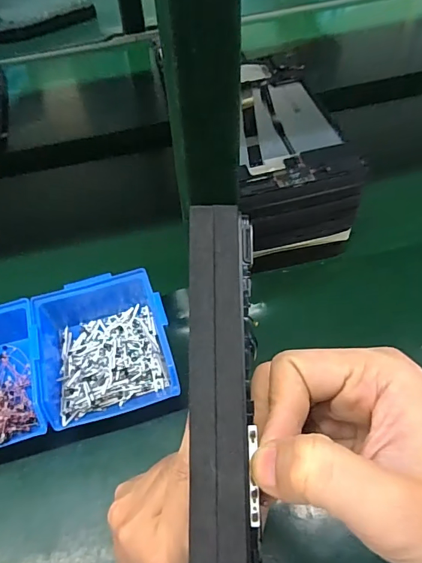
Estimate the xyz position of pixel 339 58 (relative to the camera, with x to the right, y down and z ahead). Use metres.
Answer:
(0.372, -0.640, 1.333)

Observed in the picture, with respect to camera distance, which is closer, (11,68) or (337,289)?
(337,289)

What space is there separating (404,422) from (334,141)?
37.4 cm

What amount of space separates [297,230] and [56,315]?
0.930 feet

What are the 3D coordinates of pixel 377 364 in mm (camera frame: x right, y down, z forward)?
(67, 34, 173)

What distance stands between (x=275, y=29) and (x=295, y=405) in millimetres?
1221

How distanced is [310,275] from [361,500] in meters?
0.395

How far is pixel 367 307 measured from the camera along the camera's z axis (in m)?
0.487

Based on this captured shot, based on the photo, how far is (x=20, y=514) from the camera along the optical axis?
37.3 cm

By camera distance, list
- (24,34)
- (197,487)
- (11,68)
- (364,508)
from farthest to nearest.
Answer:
(11,68)
(24,34)
(197,487)
(364,508)

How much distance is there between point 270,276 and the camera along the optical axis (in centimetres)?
51.4

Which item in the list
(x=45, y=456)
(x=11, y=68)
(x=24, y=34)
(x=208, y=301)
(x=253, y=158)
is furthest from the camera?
(x=11, y=68)

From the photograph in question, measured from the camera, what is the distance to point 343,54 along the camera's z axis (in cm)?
132.2

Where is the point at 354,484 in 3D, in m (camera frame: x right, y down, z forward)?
(0.046, 0.065, 0.135)

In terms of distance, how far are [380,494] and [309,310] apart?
362 millimetres

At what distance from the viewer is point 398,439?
16.0 cm

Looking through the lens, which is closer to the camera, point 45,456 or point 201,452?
point 201,452

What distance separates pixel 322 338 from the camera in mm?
473

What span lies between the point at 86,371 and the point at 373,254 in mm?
356

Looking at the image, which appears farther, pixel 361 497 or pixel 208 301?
pixel 208 301

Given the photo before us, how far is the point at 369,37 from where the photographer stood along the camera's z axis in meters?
1.245

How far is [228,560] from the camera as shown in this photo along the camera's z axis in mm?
147

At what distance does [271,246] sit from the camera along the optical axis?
0.487 meters
